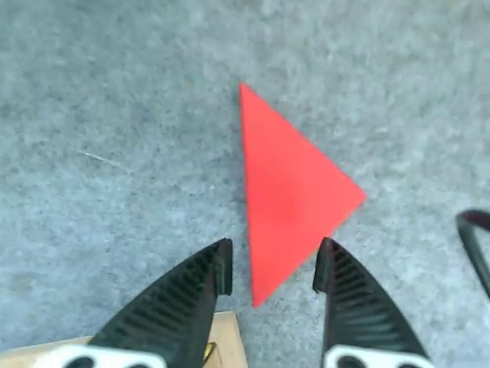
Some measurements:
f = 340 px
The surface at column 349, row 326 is 6.7 centimetres above the table.
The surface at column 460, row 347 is 0.0 centimetres above the table.
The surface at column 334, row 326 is 6.7 centimetres above the table.
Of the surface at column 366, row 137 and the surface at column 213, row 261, the surface at column 366, row 137 is lower.
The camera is 14.8 centimetres above the table.
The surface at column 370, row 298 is 5.6 centimetres above the table.
